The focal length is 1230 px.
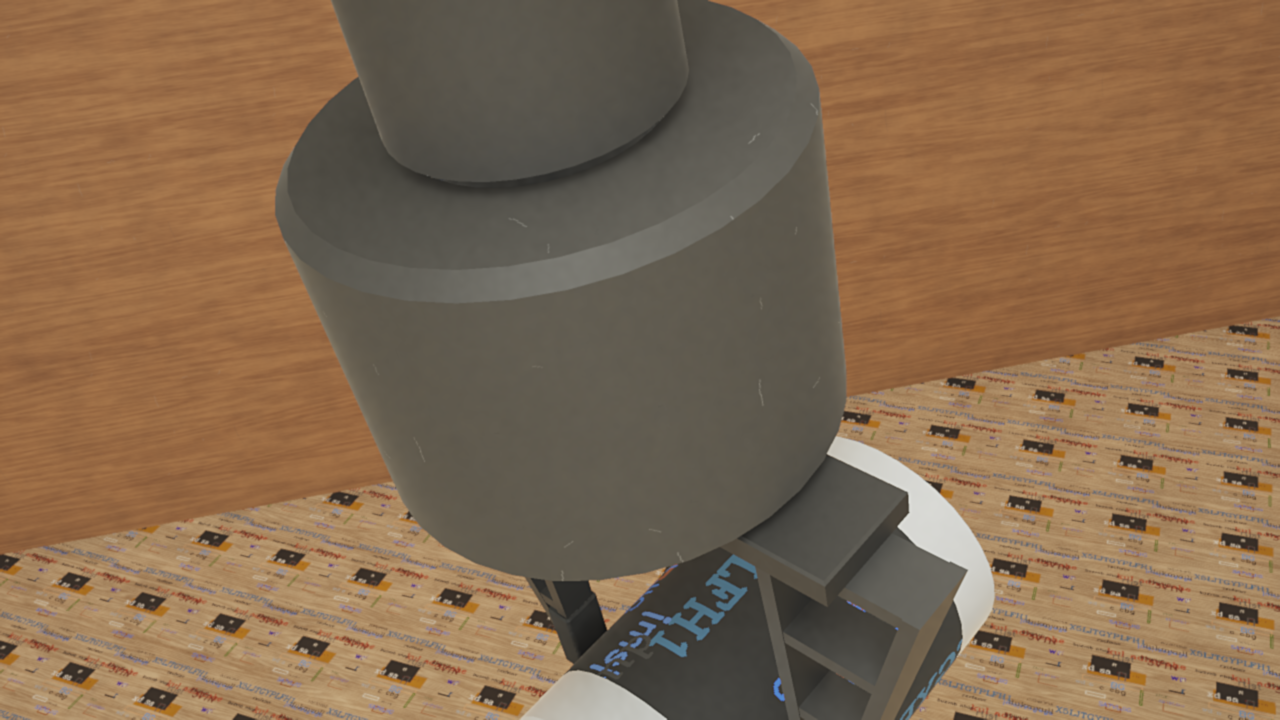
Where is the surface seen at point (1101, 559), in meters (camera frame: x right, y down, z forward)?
(0.673, 0.291, 1.796)

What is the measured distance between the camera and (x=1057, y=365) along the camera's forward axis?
2221 millimetres

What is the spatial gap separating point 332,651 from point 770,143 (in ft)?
5.675

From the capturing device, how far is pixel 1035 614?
5.628 feet

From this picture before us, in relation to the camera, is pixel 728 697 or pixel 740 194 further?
pixel 728 697

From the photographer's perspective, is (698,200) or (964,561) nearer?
(698,200)

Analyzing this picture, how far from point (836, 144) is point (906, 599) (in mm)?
1802

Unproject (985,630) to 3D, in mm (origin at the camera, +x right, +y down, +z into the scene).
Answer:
(477, 373, 1698)

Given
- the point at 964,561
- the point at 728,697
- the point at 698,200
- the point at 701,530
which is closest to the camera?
the point at 698,200

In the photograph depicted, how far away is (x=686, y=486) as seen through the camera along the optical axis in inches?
7.08

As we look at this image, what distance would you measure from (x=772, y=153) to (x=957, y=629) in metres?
0.173

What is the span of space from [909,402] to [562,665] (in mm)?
816

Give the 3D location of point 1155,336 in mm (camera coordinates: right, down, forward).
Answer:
(947, -43, 2260)

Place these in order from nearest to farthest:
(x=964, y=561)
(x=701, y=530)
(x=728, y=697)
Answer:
1. (x=701, y=530)
2. (x=728, y=697)
3. (x=964, y=561)

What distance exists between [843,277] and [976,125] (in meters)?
0.322

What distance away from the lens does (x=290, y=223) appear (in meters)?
0.174

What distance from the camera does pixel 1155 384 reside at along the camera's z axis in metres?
2.147

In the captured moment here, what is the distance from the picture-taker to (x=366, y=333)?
0.168 m

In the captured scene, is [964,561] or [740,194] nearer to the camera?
[740,194]

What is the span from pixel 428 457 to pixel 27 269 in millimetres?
1819

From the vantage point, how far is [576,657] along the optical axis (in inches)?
12.01

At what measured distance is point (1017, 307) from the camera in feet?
7.100

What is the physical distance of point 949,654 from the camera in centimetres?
29.9
